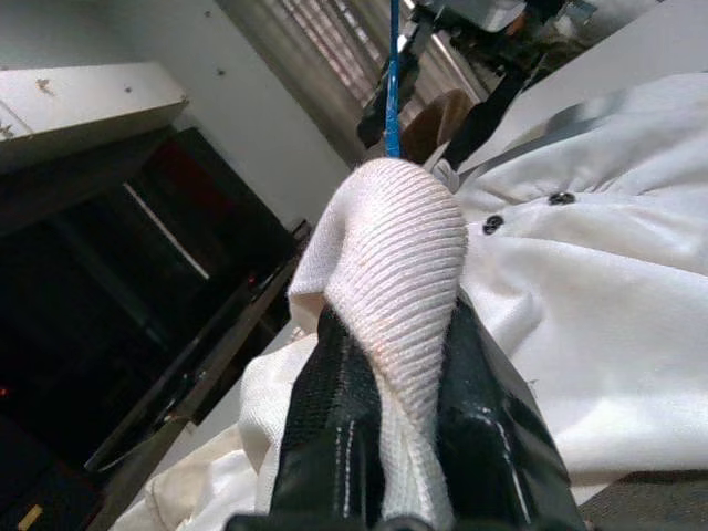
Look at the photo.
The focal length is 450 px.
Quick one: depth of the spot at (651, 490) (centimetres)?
12.0 centimetres.
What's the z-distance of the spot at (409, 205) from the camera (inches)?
2.7 inches.
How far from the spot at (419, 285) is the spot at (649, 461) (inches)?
4.1 inches.
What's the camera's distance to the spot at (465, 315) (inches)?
2.6 inches.
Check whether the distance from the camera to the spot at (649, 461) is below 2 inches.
Nope.
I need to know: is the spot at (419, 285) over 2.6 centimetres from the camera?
Yep.
